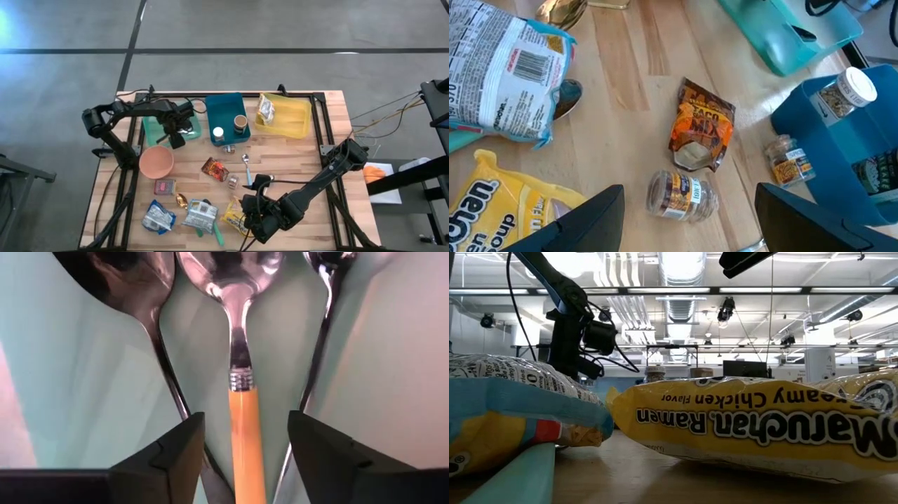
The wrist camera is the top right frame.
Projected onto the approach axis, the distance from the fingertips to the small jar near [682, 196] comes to 11.5 centimeters.
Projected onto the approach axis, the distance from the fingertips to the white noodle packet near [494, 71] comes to 11.4 centimeters.
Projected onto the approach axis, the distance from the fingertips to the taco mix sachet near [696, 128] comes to 19.0 centimeters.
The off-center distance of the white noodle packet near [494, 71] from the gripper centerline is 13.9 centimeters to the left.
